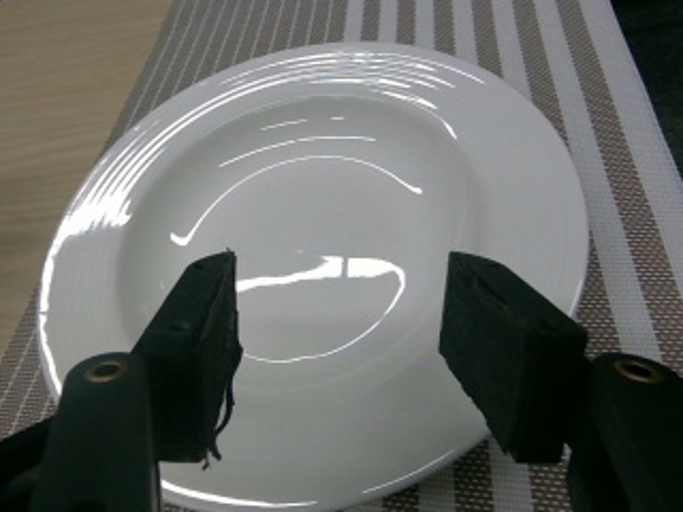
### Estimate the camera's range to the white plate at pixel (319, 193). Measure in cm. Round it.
23cm

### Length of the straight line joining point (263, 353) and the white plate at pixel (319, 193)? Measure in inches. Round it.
3in

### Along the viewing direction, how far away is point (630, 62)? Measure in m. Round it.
0.24m

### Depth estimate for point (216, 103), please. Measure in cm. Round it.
24cm

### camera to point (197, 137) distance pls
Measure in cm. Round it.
23cm

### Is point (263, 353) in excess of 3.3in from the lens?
Yes

